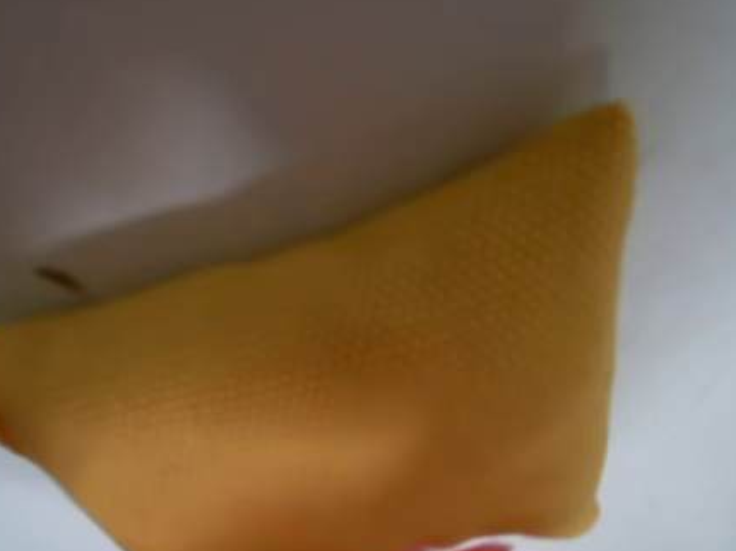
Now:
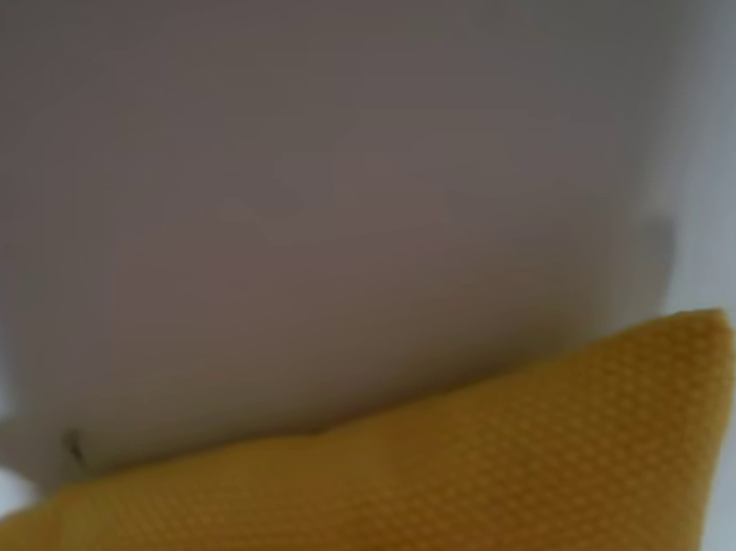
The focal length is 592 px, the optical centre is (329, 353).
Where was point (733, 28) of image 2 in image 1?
out of view
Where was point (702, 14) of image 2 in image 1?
out of view
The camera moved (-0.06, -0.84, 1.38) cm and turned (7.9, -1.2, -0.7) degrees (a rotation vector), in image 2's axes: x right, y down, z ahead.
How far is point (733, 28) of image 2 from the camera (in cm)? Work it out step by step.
Same point in image 1: out of view, so can't triangulate
Depth ≈ 4.8 cm
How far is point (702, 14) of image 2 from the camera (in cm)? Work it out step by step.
Same point in image 1: out of view, so can't triangulate
Depth ≈ 4.7 cm
